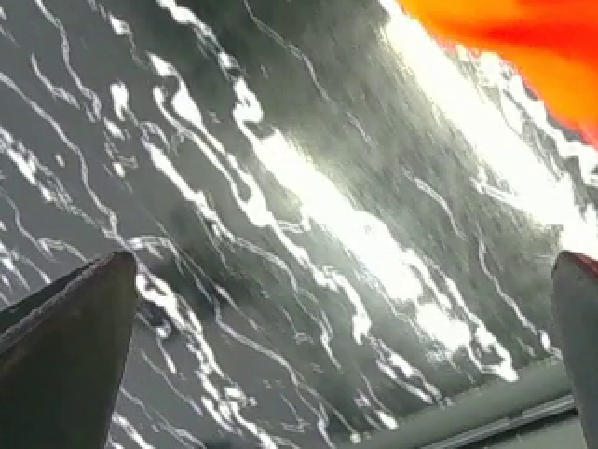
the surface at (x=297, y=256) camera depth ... 46.9 cm
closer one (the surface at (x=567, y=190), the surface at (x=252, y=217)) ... the surface at (x=567, y=190)
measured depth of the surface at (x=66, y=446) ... 11.9 cm
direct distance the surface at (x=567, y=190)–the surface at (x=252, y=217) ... 19.4 cm
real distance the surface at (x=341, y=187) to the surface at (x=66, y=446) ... 31.7 cm
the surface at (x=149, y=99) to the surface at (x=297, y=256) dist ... 13.3 cm
